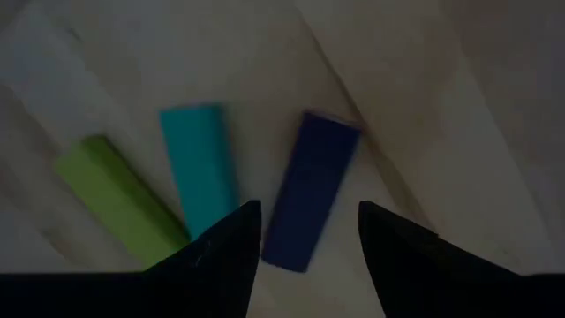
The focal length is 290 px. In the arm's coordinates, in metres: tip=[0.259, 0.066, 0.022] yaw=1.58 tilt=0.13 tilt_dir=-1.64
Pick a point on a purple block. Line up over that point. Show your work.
Purple block: pixel (308, 187)
Where the gripper would land: (313, 192)
Gap right in the image ≈ -0.002 m
Gap up in the image ≈ 0.002 m
Image right, in the arm's axes = (cos(yaw), sin(yaw)) = (cos(1.58), sin(1.58)) = (-0.009, 1.000)
Image up, in the arm's axes = (-sin(yaw), cos(yaw)) = (-1.000, -0.009)
Move = gap right × image right + gap up × image up = -0.002 × (-0.009, 1.000) + 0.002 × (-1.000, -0.009) = (-0.002, -0.002) m
Target = tip + move = (0.259, 0.066) + (-0.002, -0.002) = (0.257, 0.064) m
Length of the move = √((-0.002)² + (-0.002)²) = 0.003 m
Lined up to begin with (within 0.02 m)? 0.003 < 0.02, so yes
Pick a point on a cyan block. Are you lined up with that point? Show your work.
Cyan block: pixel (199, 168)
Where the gripper would land: (313, 192)
Gap right in the image ≈ -0.050 m
Gap up in the image ≈ 0.008 m
Image right, in the arm's axes = (cos(yaw), sin(yaw)) = (cos(1.58), sin(1.58)) = (-0.009, 1.000)
Image up, in the arm's axes = (-sin(yaw), cos(yaw)) = (-1.000, -0.009)
Move = gap right × image right + gap up × image up = -0.050 × (-0.009, 1.000) + 0.008 × (-1.000, -0.009) = (-0.008, -0.050) m
Target = tip + move = (0.259, 0.066) + (-0.008, -0.050) = (0.251, 0.016) m
Length of the move = √((-0.008)² + (-0.050)²) = 0.051 m
Lined up (within 0.02 m)? 0.051 ≥ 0.02, so no
